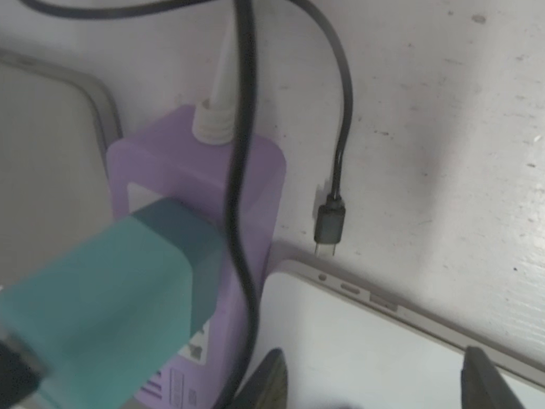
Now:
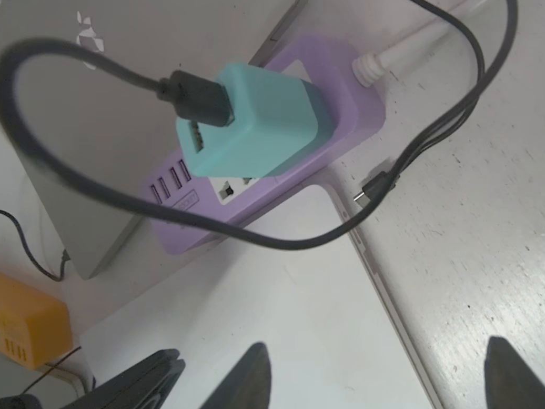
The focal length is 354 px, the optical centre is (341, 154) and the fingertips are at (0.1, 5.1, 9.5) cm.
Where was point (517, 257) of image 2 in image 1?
[528, 182]
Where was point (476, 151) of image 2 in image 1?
[395, 106]
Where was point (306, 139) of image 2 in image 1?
[189, 276]
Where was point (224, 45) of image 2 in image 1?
[84, 209]
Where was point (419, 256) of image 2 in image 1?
[426, 258]
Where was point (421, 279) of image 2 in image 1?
[447, 278]
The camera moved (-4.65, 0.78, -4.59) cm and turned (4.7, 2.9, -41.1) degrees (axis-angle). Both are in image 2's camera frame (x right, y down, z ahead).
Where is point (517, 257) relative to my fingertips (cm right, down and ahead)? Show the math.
Match in image 1: (528, 182)
Lens distortion: small
Corrected for the turn = (528, 182) rotated by (-4.7, -2.9, 41.1) degrees = (437, 319)
Shift in x = 437 − 517 = -80 px
Pixels from centre = 437 − 341 = 96 px
Depth = (focal length × move right − pixels from centre × move ahead) ÷ shift = (354 × (-4.65) − 96 × (-4.59)) ÷ (-80) = (-1646.1 − (-440.64)) ÷ (-80) = -1205.46 ÷ (-80) = 15.1 cm
Right of the camera ≈ 7.5 cm
Down from the camera ≈ 4.1 cm
From the fingertips = (right, down, depth) − fingertips = (7.5, 4.1, 15.1) − (0.1, 5.1, 9.5) = (7.4, -1.0, 5.6) cm
If I closed now, would that point be between the fingertips? no
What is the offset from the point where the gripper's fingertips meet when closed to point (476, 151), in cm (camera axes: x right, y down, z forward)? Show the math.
Match in image 1: (395, 106)
Lens distortion: small
Corrected for the turn = (395, 106) rotated by (-4.7, -2.9, 41.1) degrees = (386, 174)
Shift in x = 386 − 476 = -90 px
Pixels from centre = 386 − 341 = 45 px
Depth = (focal length × move right − pixels from centre × move ahead) ÷ shift = (354 × (-4.65) − 45 × (-4.59)) ÷ (-90) = (-1646.1 − (-206.55)) ÷ (-90) = -1439.55 ÷ (-90) = 16.0 cm
Right of the camera = (x − centre x) × depth ÷ focal length = (476 − 341) × 16.0 ÷ 354 = 6.1 cm
Down from the camera = (y − centre y) × depth ÷ focal length = (151 − 154) × 16.0 ÷ 354 = -0.1 cm
From the fingertips = (right, down, depth) − fingertips = (6.1, -0.1, 16.0) − (0.1, 5.1, 9.5) = (6.0, -5.2, 6.5) cm
If I closed now, would that point be between the fingertips? no
